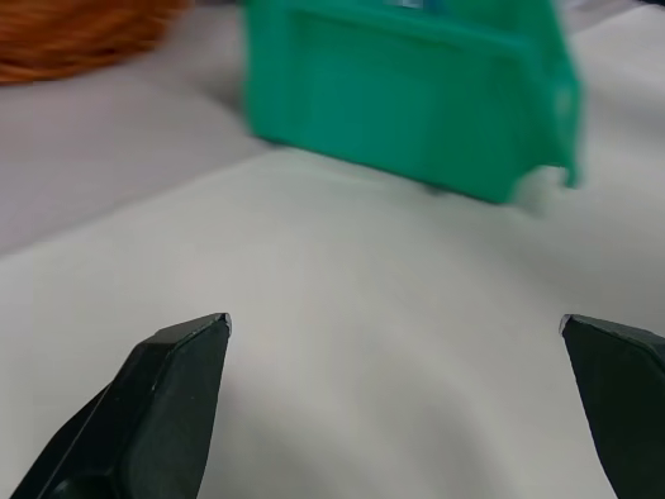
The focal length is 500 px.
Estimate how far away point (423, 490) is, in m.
0.14
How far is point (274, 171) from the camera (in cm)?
24.6
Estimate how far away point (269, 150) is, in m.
0.26
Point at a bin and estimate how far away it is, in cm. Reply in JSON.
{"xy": [422, 89], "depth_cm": 21.1}
